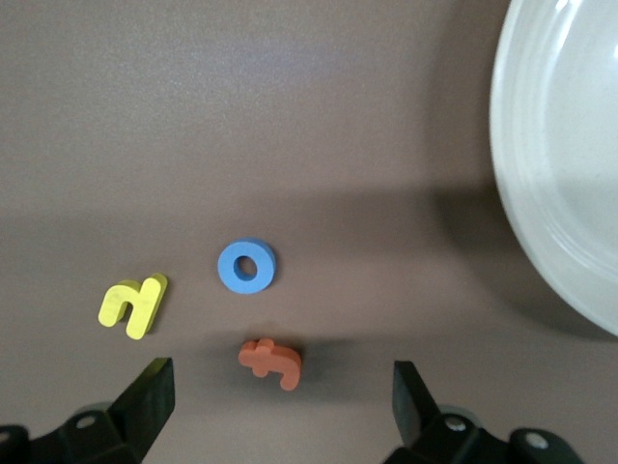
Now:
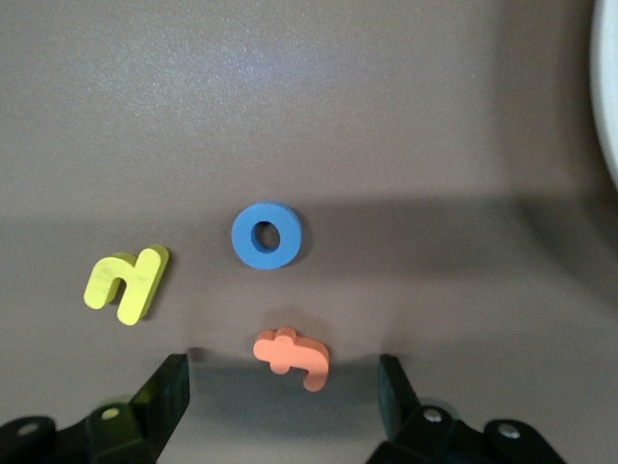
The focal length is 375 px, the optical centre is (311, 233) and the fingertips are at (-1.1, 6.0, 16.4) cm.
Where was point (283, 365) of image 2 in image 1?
[263, 370]
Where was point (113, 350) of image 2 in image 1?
[123, 359]
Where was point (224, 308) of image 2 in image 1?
[214, 323]
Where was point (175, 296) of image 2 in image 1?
[173, 314]
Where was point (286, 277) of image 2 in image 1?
[263, 298]
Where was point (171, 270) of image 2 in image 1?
[169, 293]
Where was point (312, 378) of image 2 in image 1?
[287, 380]
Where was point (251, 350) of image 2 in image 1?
[236, 356]
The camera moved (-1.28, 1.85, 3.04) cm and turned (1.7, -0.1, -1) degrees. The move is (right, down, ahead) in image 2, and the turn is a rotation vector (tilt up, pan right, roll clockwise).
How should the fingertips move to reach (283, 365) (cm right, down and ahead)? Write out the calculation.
Same point in image 1: (263, 370)
Lens distortion: small
With the camera's turn undone = (263, 370) rotated by (-1.7, 0.1, 1) degrees = (261, 382)
Parallax in x = 261 − 283 = -22 px
Pixels from centre = 261 − 311 = -50 px
Depth = (focal length × move right − pixels from centre × move ahead) ÷ parallax = (375 × (-1.28) − (-50) × 3.04) ÷ (-22) = (-480 − (-152)) ÷ (-22) = -328 ÷ (-22) = 14.9 cm
Right of the camera = (x − centre x) × depth ÷ focal length = (283 − 311) × 14.9 ÷ 375 = -1.1 cm
Down from the camera = (y − centre y) × depth ÷ focal length = (365 − 233) × 14.9 ÷ 375 = 5.2 cm
From the fingertips = (right, down, depth) − fingertips = (-1.1, 5.2, 14.9) − (-1.1, 6.0, 16.4) = (0.0, -0.8, -1.5) cm
Between the fingers? yes
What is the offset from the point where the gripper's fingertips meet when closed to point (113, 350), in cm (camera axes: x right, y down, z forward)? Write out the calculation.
Same point in image 1: (123, 359)
Lens distortion: small
With the camera's turn undone = (123, 359) rotated by (-1.7, 0.1, 1) degrees = (120, 368)
Parallax in y = 368 − 350 = 18 px
Pixels from centre = 368 − 233 = 135 px
Depth = (focal length × move down − pixels from centre × move ahead) ÷ parallax = (375 × 1.85 − 135 × 3.04) ÷ 18 = (693.75 − 410.4) ÷ 18 = 283.35 ÷ 18 = 15.7 cm
Right of the camera = (x − centre x) × depth ÷ focal length = (113 − 311) × 15.7 ÷ 375 = -8.3 cm
Down from the camera = (y − centre y) × depth ÷ focal length = (350 − 233) × 15.7 ÷ 375 = 4.9 cm
From the fingertips = (right, down, depth) − fingertips = (-8.3, 4.9, 15.7) − (-1.1, 6.0, 16.4) = (-7.2, -1.1, -0.7) cm
Between the fingers? no
